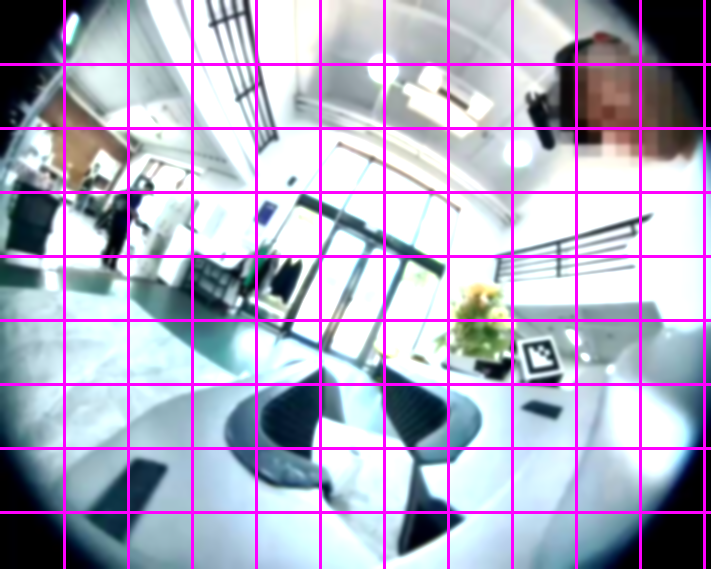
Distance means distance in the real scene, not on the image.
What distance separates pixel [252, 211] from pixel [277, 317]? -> around 212 cm
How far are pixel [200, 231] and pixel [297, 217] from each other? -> around 190 cm
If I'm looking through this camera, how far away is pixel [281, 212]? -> around 291 cm
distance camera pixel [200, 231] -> around 237 cm
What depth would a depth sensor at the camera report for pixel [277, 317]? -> around 313 cm
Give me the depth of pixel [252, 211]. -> around 282 cm
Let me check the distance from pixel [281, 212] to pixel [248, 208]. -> around 71 cm
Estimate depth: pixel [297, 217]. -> around 326 cm
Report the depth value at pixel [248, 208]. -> around 281 cm
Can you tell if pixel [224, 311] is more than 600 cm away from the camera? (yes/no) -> no
